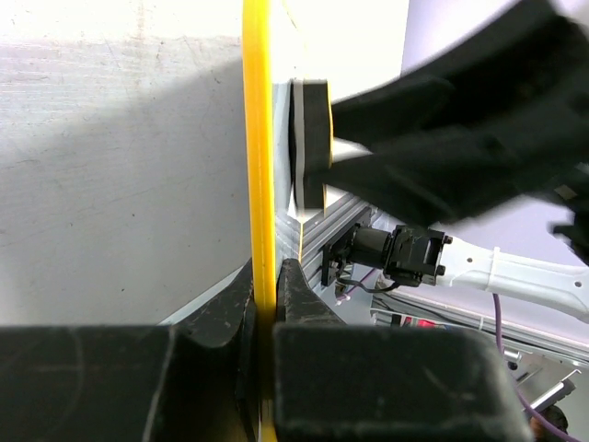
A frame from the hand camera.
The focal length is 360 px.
The actual distance between point x=257, y=215 and point x=456, y=189 is close to 14 cm.
The difference in camera distance, point x=456, y=189 minus point x=257, y=215, is 10 cm.
Measured from the camera, point x=202, y=191 is 26 cm away.
The distance from the camera to point x=323, y=149 is 17 cm.
The picture puts point x=334, y=206 at a depth of 51 cm.
